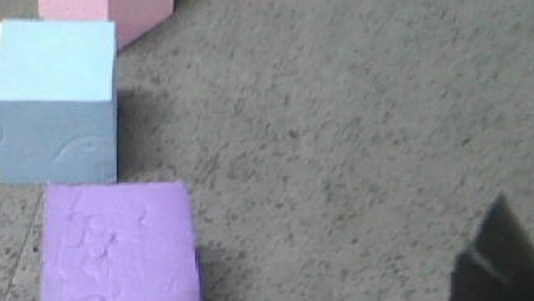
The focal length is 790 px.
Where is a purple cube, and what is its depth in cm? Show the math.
Location: (122, 288)
Opposite edges: (42, 289), (198, 286)
Size in the image = √((198 − 42)² + (289 − 286)²) = 156 px
Physical size ≈ 5.7 cm
Depth = focal length × physical size / size in the image = 790 × 5.7 / 156 = 28.9 cm
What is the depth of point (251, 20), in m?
0.505
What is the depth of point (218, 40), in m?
0.487
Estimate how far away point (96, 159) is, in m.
0.387
